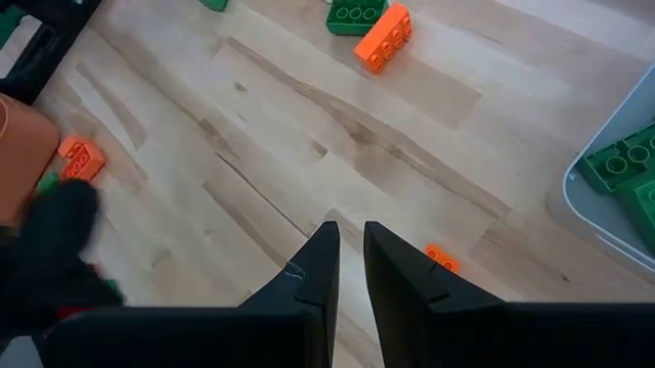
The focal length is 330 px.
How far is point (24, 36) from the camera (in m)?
0.637
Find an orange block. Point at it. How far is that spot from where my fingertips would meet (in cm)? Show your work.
Where the fingertips would meet: pixel (358, 237), depth ~ 10.9 cm
Orange block: pixel (390, 34), depth ~ 33.1 cm
Ahead = object depth - fingertip depth = 33.1 - 10.9 = 22.2 cm
Right of the fingertips ~ 5.4 cm
Down from the fingertips ~ -16.5 cm
Straight-line distance = sqrt(ahead**2 + right**2 + down**2) = sqrt(22.2**2 + 5.4**2 + (-16.5)**2) = 28.2 cm
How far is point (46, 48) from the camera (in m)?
0.570
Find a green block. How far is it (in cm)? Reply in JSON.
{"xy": [353, 15], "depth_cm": 36.2}
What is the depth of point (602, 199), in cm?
26.1
